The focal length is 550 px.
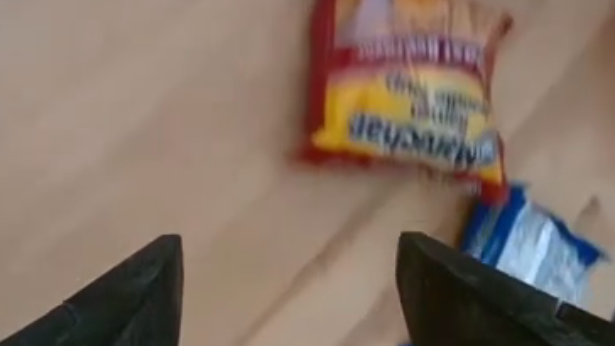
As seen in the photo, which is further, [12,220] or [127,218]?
[127,218]

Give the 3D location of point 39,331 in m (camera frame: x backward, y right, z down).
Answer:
(-0.062, -0.032, 0.019)

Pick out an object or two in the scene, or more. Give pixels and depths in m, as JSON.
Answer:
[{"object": "red-and-yellow packet", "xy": [399, 86], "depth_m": 0.269}]

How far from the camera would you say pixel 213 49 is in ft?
0.84

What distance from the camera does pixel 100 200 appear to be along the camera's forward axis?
22.5 cm

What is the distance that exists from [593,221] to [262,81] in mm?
303

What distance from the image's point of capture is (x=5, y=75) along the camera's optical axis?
0.20 meters

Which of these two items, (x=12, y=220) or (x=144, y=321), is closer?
(x=144, y=321)

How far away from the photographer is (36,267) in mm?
210

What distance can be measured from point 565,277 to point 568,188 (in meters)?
0.08

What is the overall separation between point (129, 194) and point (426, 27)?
6.48 inches

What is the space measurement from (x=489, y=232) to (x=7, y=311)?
260 mm

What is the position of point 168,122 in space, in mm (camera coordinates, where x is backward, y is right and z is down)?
(-243, -64, -23)

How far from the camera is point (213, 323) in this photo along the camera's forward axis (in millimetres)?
257

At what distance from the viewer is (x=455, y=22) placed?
289mm

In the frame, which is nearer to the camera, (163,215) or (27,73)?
(27,73)

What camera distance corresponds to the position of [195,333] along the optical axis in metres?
0.25

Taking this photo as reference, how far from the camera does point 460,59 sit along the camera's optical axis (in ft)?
0.95
